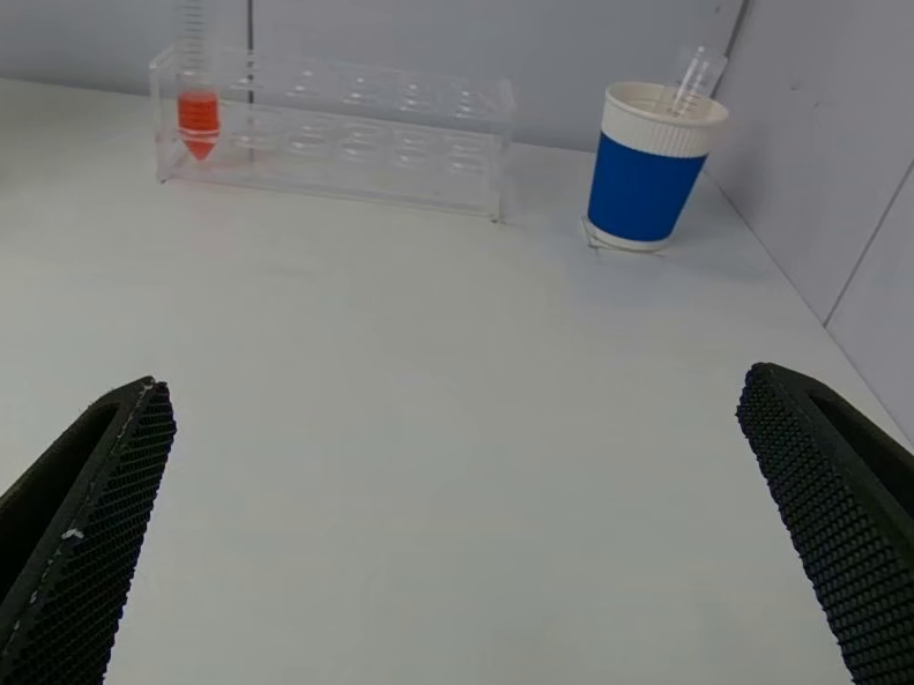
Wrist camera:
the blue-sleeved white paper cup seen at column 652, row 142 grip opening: 0.063 metres
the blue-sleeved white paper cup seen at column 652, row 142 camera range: 0.452 metres
